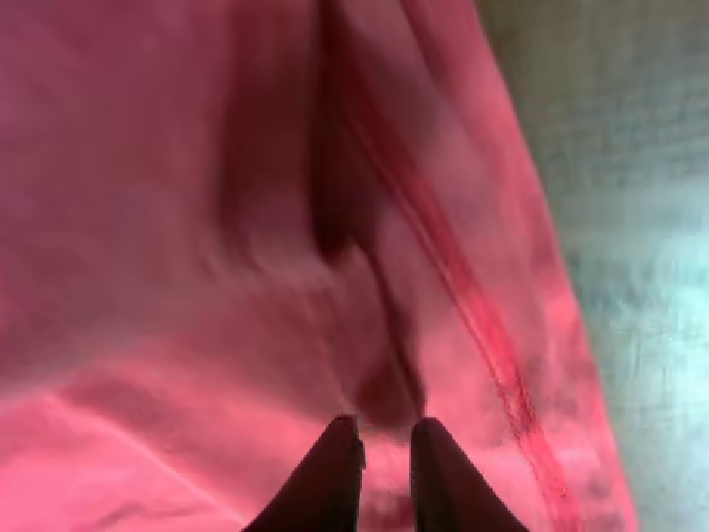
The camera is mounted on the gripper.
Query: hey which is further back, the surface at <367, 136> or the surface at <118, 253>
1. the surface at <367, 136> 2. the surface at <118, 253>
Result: 2.
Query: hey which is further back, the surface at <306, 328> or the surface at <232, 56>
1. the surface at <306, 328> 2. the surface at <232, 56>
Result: 1.
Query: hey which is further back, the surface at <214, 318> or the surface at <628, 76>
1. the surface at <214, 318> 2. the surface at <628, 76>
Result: 1.
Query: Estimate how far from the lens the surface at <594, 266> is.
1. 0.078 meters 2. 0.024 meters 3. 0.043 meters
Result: 1.
